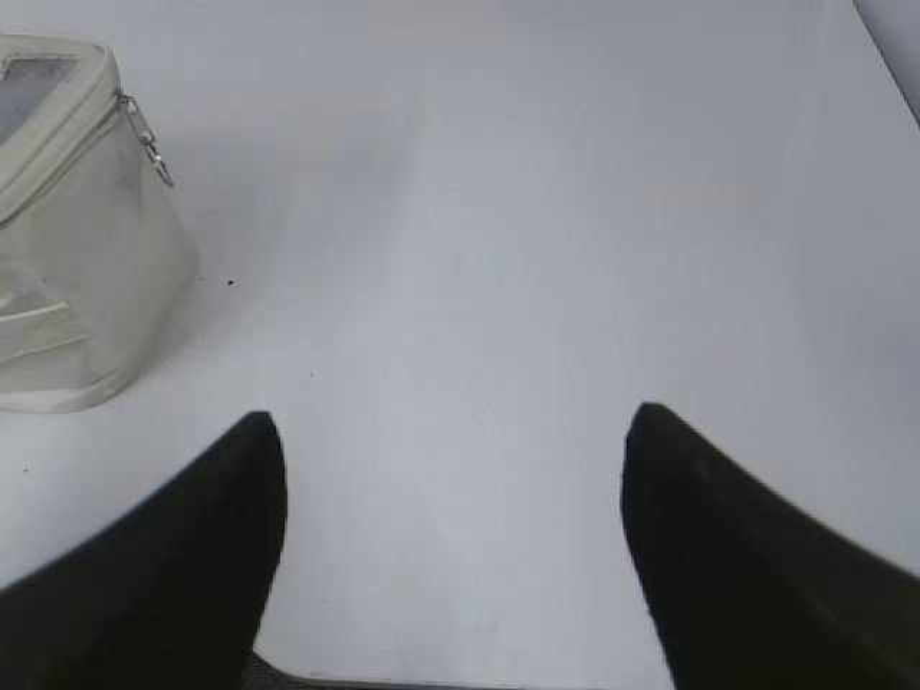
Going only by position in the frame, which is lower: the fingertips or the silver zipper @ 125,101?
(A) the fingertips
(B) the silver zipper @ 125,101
(A)
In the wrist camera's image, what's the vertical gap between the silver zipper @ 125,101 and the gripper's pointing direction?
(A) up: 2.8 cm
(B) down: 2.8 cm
(A)
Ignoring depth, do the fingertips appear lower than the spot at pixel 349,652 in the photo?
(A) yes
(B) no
(B)
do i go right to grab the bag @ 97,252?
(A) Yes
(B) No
(B)
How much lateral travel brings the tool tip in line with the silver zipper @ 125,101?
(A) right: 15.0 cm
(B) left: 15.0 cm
(B)
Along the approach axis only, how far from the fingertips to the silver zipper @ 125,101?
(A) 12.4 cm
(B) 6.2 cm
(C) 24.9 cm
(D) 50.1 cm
(C)
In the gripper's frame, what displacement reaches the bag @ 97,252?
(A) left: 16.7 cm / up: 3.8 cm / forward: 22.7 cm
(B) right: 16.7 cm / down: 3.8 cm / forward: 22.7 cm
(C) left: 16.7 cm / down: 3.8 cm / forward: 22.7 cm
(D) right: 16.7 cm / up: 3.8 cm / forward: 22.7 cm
(C)
